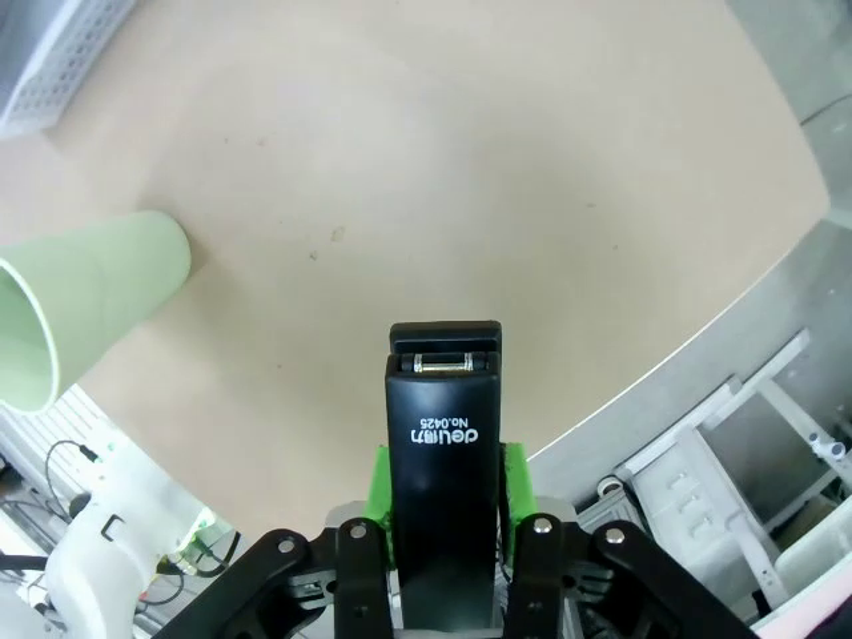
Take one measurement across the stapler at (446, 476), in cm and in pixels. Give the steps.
Real size: about 2.9 cm
Opposite edges: (389, 476), (498, 476)
Size in the image = 498 - 389 = 109 px
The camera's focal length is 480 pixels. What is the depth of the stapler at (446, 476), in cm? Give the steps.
Distance = focal length * real size / size in the image = 480 * 2.9 / 109 = 12.8 cm
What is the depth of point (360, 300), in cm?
32.3
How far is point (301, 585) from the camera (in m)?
0.103
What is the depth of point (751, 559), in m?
0.836
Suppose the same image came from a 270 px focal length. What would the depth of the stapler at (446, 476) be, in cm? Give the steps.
Distance = focal length * real size / size in the image = 270 * 2.9 / 109 = 7.2 cm
